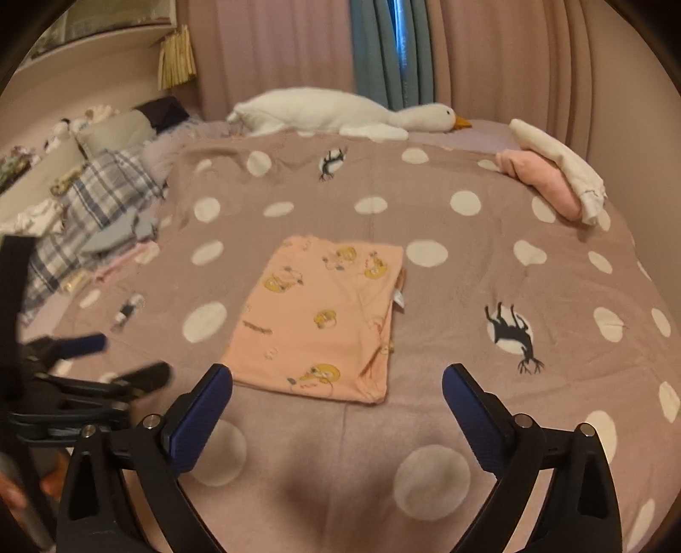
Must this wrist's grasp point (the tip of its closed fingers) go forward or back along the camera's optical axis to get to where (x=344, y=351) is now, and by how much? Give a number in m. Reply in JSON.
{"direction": "forward", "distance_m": 0.118}

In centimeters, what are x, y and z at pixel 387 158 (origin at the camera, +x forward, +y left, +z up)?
(54.5, -10.8, 30.8)

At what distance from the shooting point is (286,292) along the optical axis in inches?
12.22

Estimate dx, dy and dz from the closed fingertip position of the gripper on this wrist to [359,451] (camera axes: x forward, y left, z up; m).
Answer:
(0.061, -0.015, -0.096)

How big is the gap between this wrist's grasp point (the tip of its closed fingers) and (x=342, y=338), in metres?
0.125

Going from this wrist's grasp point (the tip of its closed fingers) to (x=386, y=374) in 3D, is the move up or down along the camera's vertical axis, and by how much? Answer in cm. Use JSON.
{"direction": "down", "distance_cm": 4.3}

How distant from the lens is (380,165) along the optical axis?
21.30 inches

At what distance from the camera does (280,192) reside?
0.585 meters

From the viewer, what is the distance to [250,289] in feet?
1.185

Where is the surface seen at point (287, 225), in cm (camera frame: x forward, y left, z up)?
(48.9, 10.2, 12.9)

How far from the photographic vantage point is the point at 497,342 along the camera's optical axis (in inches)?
9.74

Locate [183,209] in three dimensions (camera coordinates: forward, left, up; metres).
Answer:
(0.546, 0.390, 0.207)

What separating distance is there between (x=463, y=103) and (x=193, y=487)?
149.4 centimetres

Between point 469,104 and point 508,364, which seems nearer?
point 508,364

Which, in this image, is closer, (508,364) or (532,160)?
(508,364)

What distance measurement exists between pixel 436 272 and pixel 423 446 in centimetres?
23.1

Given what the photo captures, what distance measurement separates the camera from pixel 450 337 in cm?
26.3

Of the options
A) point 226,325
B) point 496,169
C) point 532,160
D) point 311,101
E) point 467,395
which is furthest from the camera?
point 311,101

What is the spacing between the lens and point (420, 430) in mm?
198

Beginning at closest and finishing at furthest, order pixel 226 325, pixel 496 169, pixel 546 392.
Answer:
pixel 546 392, pixel 226 325, pixel 496 169

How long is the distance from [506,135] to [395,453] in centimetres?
113.2

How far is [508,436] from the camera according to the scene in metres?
0.058

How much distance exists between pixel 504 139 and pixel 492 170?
17.43 inches

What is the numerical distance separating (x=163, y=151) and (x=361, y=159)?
80.5 cm

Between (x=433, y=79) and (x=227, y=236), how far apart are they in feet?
3.816

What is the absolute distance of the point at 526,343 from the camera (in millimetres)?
241

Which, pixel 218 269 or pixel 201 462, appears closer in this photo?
pixel 201 462
